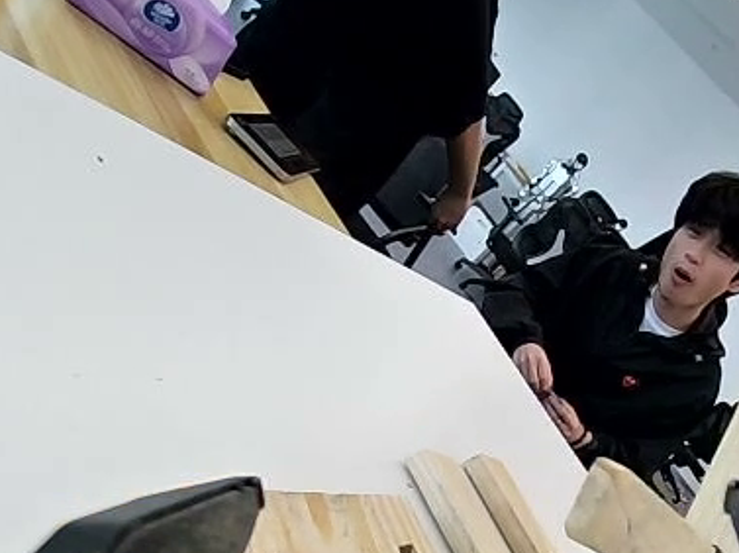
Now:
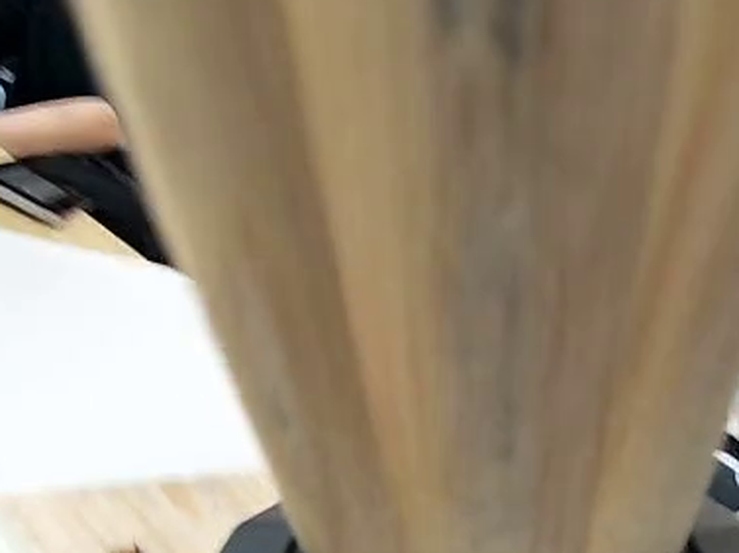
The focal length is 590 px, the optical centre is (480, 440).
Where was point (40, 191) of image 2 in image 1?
[280, 147]
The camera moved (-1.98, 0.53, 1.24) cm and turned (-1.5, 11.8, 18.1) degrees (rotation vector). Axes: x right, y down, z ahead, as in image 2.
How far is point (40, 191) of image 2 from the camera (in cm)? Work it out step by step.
Match in image 1: (280, 147)
Lens distortion: small
Without the rotation = (280, 147) rotated by (1.5, -11.8, -18.1) degrees = (31, 200)
Disparity in x = 31 - 40 = -9 px, too small to triangulate
Estimated depth ≈ 56.2 cm
